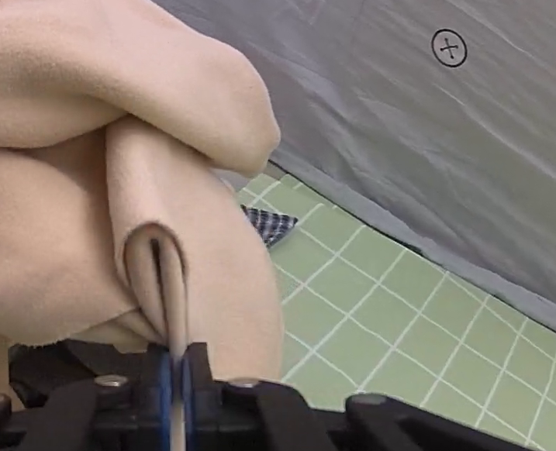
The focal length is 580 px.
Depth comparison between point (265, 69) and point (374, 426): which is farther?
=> point (265, 69)
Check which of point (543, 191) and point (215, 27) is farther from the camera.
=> point (215, 27)
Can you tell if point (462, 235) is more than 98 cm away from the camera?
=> no
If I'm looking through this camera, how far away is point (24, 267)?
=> 11.8 cm
